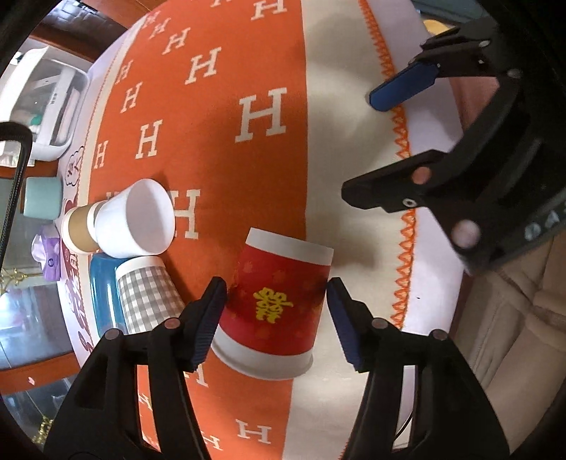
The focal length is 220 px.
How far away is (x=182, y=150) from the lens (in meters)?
0.196

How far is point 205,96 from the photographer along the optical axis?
0.622 feet

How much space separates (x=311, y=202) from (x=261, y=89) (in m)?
0.114

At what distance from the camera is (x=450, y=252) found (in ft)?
0.406

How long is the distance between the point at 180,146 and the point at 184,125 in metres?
0.024

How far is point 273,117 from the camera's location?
0.166 meters

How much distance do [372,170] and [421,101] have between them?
0.264ft

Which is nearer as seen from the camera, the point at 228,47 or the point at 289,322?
the point at 289,322

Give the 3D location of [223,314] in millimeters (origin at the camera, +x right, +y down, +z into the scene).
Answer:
(-31, 53, 115)

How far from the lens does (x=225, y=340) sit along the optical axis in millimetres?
108

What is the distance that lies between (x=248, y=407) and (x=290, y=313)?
0.175m

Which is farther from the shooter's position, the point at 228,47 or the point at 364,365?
the point at 228,47

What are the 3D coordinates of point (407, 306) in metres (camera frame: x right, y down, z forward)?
(0.097, 0.063, 0.133)

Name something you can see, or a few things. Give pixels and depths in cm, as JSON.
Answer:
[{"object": "red cup", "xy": [279, 301], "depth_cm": 10.4}]

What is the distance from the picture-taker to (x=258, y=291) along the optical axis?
10.7 centimetres

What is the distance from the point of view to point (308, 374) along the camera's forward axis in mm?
154

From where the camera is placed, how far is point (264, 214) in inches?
6.59

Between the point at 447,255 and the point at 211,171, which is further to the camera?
the point at 211,171
